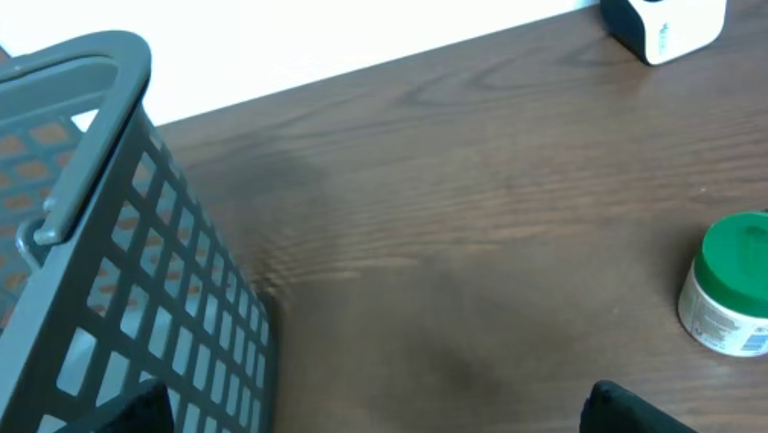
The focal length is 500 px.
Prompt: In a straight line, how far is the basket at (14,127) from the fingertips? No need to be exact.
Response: 352 mm.

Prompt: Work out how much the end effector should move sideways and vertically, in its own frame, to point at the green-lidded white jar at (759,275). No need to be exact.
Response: Right 233 mm, down 80 mm.

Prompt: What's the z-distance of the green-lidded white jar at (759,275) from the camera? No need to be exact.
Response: 294 mm.

